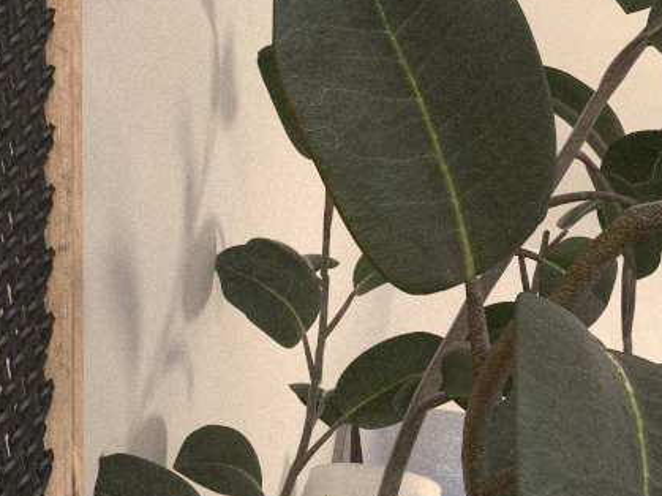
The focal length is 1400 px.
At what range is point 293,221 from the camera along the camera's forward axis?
9.13ft

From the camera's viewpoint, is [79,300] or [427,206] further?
[79,300]

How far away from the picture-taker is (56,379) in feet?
2.67

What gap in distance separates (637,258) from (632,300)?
233mm

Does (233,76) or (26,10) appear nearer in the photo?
(26,10)

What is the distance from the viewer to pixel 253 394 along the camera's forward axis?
255 cm

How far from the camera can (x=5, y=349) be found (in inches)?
28.3

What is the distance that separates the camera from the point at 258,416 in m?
2.65

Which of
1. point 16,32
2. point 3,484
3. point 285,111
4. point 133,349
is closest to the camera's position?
point 3,484

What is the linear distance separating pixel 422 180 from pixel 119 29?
2.92ft

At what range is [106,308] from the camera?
149 centimetres

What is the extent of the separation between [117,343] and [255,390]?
40.8 inches

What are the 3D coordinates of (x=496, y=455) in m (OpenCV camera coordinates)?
(0.09, 0.11, 0.74)

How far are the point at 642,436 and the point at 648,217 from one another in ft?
0.35

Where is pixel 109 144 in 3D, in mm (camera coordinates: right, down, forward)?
(-216, -101, 1424)

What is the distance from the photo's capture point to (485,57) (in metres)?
0.56

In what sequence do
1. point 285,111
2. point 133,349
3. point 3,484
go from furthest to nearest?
point 285,111 > point 133,349 > point 3,484

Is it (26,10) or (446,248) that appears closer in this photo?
(446,248)

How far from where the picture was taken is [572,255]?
4.17 feet

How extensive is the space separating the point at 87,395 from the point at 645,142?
646 millimetres

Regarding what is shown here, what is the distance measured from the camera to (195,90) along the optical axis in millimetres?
1774

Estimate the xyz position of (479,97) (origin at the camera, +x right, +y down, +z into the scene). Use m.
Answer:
(0.06, -0.06, 0.57)

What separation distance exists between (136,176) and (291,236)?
1.25m
